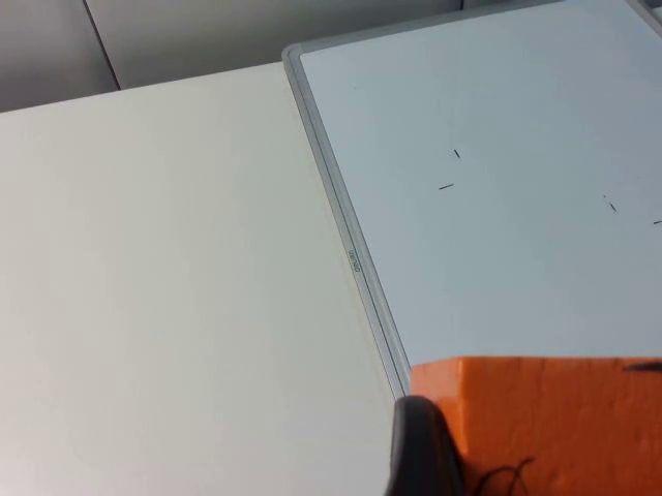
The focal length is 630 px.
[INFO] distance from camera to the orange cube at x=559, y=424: 102 millimetres
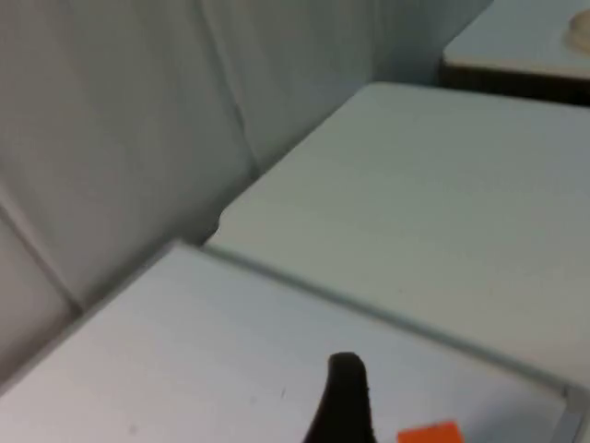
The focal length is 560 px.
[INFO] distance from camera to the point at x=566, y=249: 714 millimetres
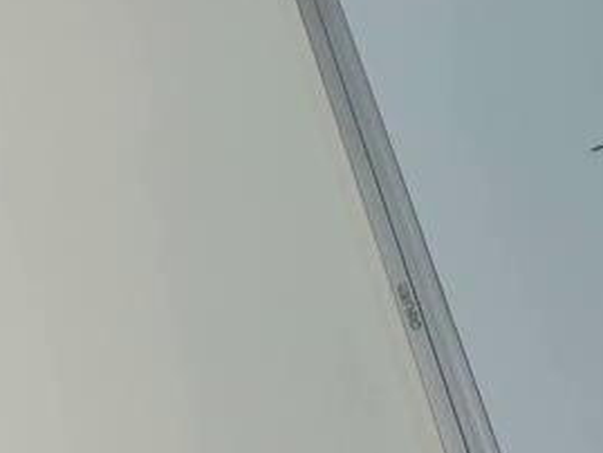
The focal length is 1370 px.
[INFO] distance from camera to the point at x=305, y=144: 571 millimetres
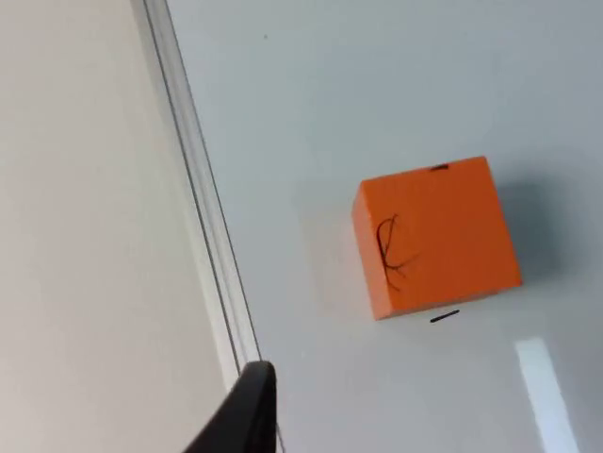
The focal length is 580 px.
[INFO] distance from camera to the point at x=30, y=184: 275 millimetres
